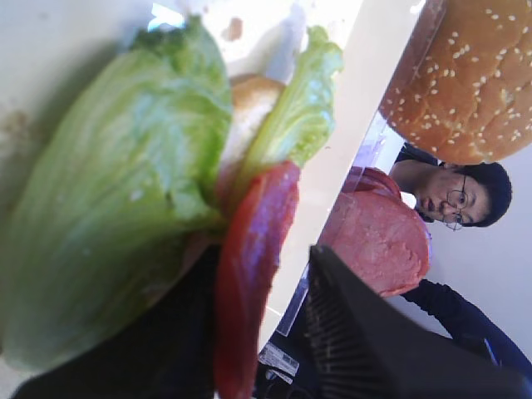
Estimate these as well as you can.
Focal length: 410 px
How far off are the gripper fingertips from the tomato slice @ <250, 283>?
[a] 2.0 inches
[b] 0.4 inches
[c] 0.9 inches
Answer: [c]
